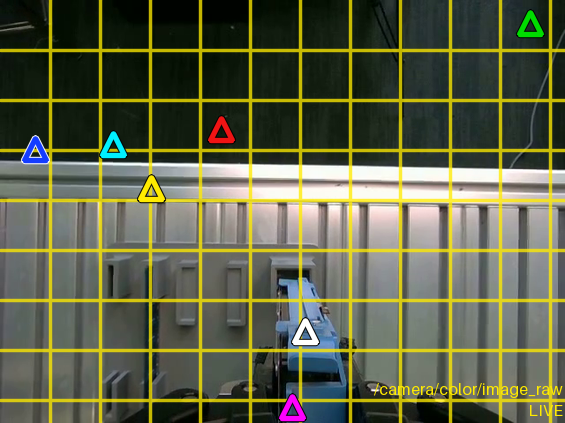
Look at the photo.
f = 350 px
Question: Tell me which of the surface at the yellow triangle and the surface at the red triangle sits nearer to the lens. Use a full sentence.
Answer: When the surface at the yellow triangle and the surface at the red triangle are compared by distance to the camera, the closer is the surface at the yellow triangle.

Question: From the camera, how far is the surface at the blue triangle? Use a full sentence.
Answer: The camera's distance to the surface at the blue triangle comes out to 1.16 m.

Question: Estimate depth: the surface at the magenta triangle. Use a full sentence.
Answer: The depth at the surface at the magenta triangle is 0.12 m.

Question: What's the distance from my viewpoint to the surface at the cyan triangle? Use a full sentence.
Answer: The camera sees the surface at the cyan triangle at a depth of 1.16 m.

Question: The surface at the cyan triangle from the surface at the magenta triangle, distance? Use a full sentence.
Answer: The actual distance between the surface at the cyan triangle and the surface at the magenta triangle is close to 1.22 m.

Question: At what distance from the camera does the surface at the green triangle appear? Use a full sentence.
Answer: The distance from the camera to the surface at the green triangle is 1.17 m.

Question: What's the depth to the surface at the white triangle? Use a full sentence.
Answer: The depth of the surface at the white triangle is 0.15 m.

